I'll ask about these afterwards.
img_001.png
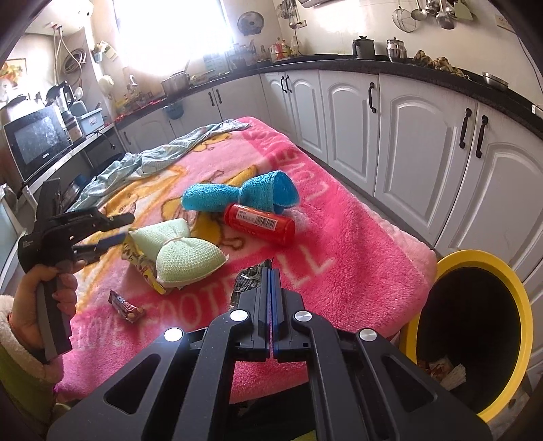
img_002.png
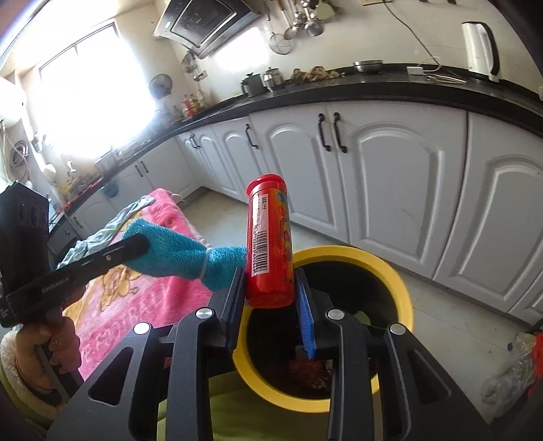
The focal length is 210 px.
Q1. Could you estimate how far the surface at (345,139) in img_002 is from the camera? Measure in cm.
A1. Maybe 54.8 centimeters.

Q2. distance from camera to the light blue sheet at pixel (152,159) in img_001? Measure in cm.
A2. 54.0 centimeters or so.

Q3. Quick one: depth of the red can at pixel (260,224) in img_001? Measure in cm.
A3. It's roughly 24.0 centimeters from the lens.

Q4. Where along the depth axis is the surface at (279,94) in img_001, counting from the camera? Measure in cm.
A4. The depth is 134.5 centimeters.

